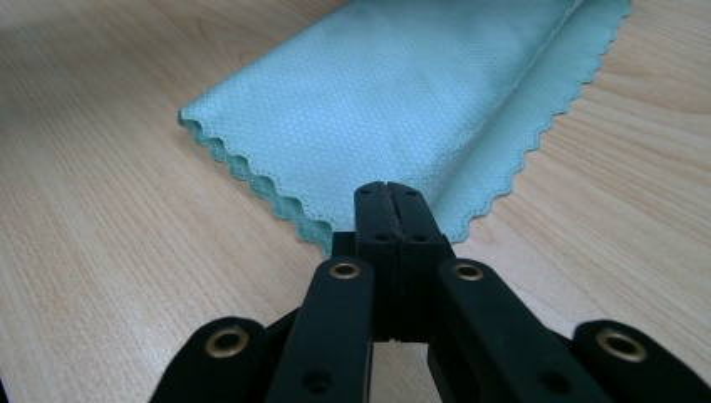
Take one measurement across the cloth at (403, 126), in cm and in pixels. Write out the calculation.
Real size ≈ 15.5 cm
Endpoints: (186, 126), (549, 126)
Size in the image = 549 - 186 = 363 px
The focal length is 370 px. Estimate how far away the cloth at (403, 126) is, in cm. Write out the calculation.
Distance = focal length × real size / size in the image = 370 × 15.5 / 363 = 15.8 cm
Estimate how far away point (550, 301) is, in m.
0.11
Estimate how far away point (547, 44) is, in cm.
18.8
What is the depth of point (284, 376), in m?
0.05
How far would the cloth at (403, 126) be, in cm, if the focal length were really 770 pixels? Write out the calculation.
Distance = focal length × real size / size in the image = 770 × 15.5 / 363 = 32.9 cm
